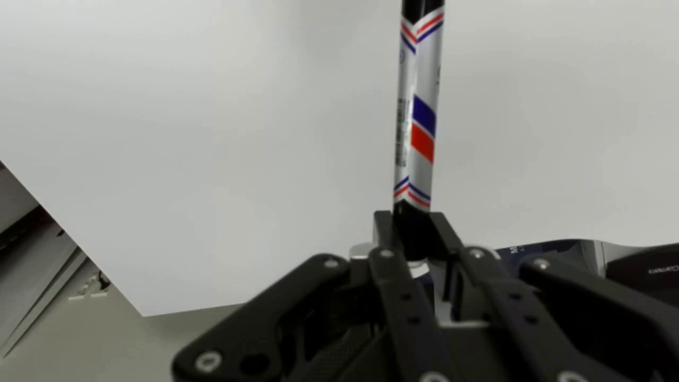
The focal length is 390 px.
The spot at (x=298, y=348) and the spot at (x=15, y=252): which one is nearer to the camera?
the spot at (x=298, y=348)
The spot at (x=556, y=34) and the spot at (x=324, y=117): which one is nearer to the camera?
the spot at (x=556, y=34)
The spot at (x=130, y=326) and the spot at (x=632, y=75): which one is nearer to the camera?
the spot at (x=632, y=75)
